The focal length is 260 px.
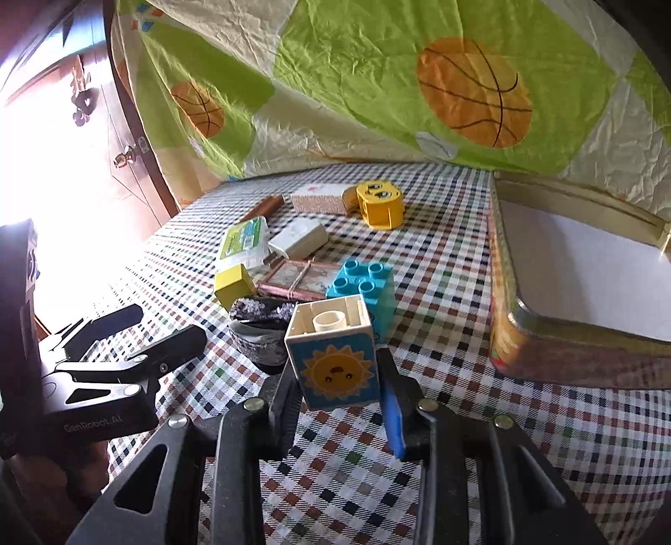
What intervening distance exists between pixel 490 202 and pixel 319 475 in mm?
234

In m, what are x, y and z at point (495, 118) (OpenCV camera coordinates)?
(0.206, -0.224, 0.237)

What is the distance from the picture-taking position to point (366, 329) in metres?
0.088

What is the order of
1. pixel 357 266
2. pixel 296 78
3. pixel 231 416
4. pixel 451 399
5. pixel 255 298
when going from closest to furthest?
1. pixel 231 416
2. pixel 451 399
3. pixel 357 266
4. pixel 255 298
5. pixel 296 78

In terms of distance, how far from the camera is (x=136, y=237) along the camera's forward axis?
749 millimetres

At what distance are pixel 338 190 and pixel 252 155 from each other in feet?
0.927

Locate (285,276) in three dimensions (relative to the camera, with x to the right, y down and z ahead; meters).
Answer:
(-0.043, -0.010, 0.204)

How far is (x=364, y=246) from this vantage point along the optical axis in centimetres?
24.1

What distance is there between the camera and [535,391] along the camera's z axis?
10.9cm

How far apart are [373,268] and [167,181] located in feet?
2.281

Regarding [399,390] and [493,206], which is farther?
[493,206]

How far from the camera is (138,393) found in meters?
0.072

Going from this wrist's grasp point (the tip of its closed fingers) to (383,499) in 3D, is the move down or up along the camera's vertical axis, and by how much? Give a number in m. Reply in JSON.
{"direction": "down", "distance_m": 0.064}

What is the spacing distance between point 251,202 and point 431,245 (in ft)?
1.028

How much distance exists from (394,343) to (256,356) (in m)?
0.086

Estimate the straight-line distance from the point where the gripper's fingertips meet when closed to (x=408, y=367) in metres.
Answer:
0.044

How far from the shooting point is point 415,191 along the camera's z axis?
1.008ft

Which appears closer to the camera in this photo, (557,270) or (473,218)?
(557,270)

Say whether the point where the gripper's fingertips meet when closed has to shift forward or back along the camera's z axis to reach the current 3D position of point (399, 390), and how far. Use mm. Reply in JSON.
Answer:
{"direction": "back", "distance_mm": 48}

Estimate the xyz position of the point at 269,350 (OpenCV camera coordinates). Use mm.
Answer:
(-39, 35, 139)

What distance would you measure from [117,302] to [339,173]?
41.6 cm

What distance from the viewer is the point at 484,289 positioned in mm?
172

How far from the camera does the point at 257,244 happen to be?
0.235 m

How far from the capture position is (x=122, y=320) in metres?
0.165

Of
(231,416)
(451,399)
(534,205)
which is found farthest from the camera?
(534,205)

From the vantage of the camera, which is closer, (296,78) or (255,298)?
(255,298)

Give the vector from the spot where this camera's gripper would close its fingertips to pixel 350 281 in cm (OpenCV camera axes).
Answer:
(0.6, -4.1, 2.2)
